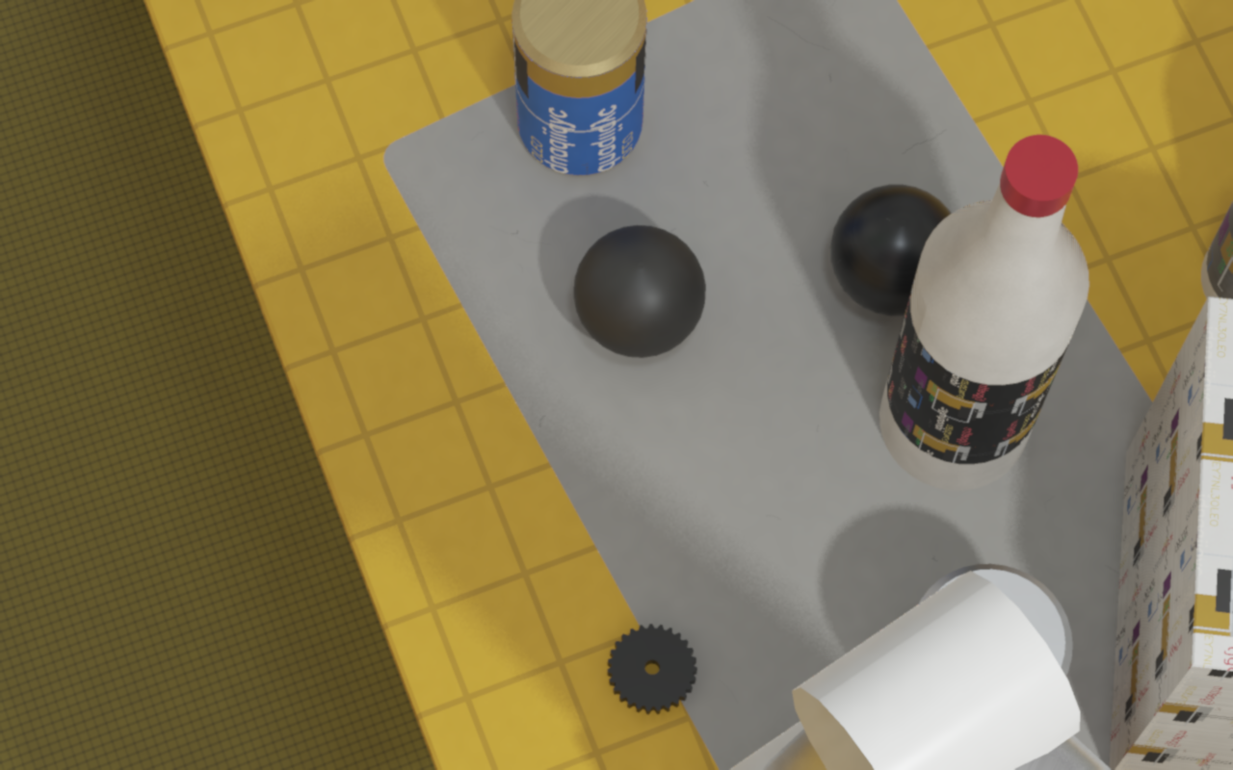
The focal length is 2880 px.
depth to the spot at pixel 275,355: 2.49 m.
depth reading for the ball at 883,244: 1.43 m.
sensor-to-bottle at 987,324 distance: 1.26 m.
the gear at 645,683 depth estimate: 1.40 m.
